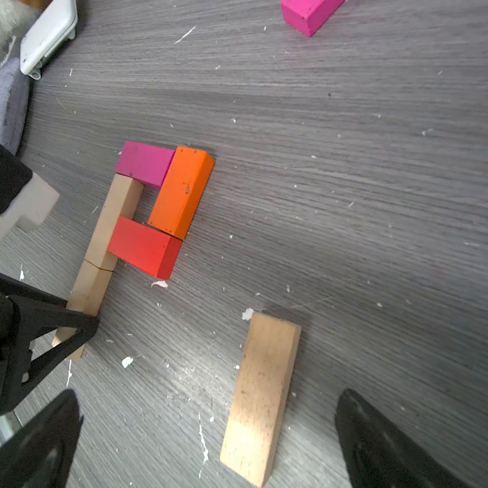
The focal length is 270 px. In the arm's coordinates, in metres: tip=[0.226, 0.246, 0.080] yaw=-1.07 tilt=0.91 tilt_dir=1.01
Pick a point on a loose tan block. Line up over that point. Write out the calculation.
Loose tan block: pixel (263, 393)
Where the gripper would land: (268, 381)
Error right in the picture: about -0.004 m
Error up in the picture: about -0.005 m
Picture right, in the arm's axes = (cos(yaw), sin(yaw)) = (cos(-1.07), sin(-1.07)) = (0.480, -0.877)
Picture up, in the arm's axes = (-sin(yaw), cos(yaw)) = (0.877, 0.480)
Move = error right * picture right + error up * picture up = -0.004 * (0.480, -0.877) + (-0.005) * (0.877, 0.480) = (-0.006, 0.001) m
New position = tip + move = (0.226, 0.246) + (-0.006, 0.001) = (0.220, 0.247) m
Length of the move = sqrt((-0.006)^2 + 0.001^2) = 0.006 m
Lined up already (within 0.02 m)? 0.006 < 0.02, so yes
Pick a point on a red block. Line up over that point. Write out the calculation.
Red block: pixel (144, 249)
Where the gripper would land: (268, 381)
Error right in the picture: about -0.091 m
Error up in the picture: about 0.076 m
Picture right, in the arm's axes = (cos(yaw), sin(yaw)) = (cos(-1.07), sin(-1.07)) = (0.480, -0.877)
Picture up, in the arm's axes = (-sin(yaw), cos(yaw)) = (0.877, 0.480)
Move = error right * picture right + error up * picture up = -0.091 * (0.480, -0.877) + 0.076 * (0.877, 0.480) = (0.023, 0.116) m
New position = tip + move = (0.226, 0.246) + (0.023, 0.116) = (0.249, 0.362) m
Length of the move = sqrt(0.023^2 + 0.116^2) = 0.118 m
Lined up already (within 0.02 m)? 0.118 >= 0.02, so no
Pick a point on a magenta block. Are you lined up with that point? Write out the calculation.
Magenta block: pixel (147, 162)
Where the gripper would land: (268, 381)
Error right in the picture: about -0.093 m
Error up in the picture: about 0.144 m
Picture right, in the arm's axes = (cos(yaw), sin(yaw)) = (cos(-1.07), sin(-1.07)) = (0.480, -0.877)
Picture up, in the arm's axes = (-sin(yaw), cos(yaw)) = (0.877, 0.480)
Move = error right * picture right + error up * picture up = -0.093 * (0.480, -0.877) + 0.144 * (0.877, 0.480) = (0.082, 0.151) m
New position = tip + move = (0.226, 0.246) + (0.082, 0.151) = (0.308, 0.397) m
Length of the move = sqrt(0.082^2 + 0.151^2) = 0.172 m
Lined up (within 0.02 m)? 0.172 >= 0.02, so no
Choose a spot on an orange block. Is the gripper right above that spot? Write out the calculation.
Orange block: pixel (183, 192)
Where the gripper would land: (268, 381)
Error right in the picture: about -0.057 m
Error up in the picture: about 0.111 m
Picture right, in the arm's axes = (cos(yaw), sin(yaw)) = (cos(-1.07), sin(-1.07)) = (0.480, -0.877)
Picture up, in the arm's axes = (-sin(yaw), cos(yaw)) = (0.877, 0.480)
Move = error right * picture right + error up * picture up = -0.057 * (0.480, -0.877) + 0.111 * (0.877, 0.480) = (0.070, 0.103) m
New position = tip + move = (0.226, 0.246) + (0.070, 0.103) = (0.296, 0.349) m
Length of the move = sqrt(0.070^2 + 0.103^2) = 0.125 m
Lined up (within 0.02 m)? 0.125 >= 0.02, so no
